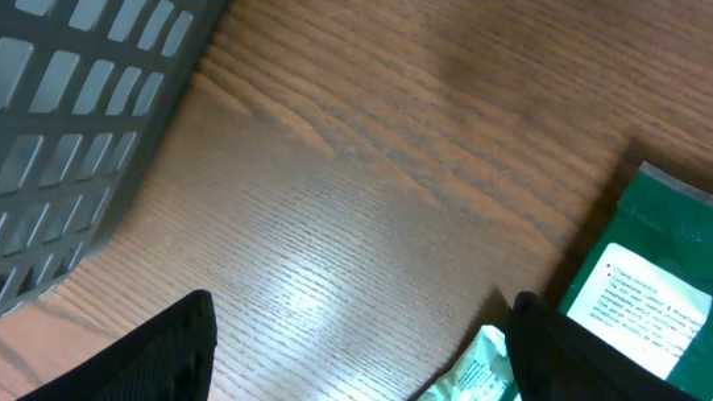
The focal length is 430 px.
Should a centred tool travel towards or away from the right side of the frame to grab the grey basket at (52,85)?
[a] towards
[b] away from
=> b
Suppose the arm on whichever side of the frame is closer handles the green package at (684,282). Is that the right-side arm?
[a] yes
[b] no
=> a
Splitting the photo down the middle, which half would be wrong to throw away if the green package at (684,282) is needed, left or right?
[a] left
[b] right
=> b
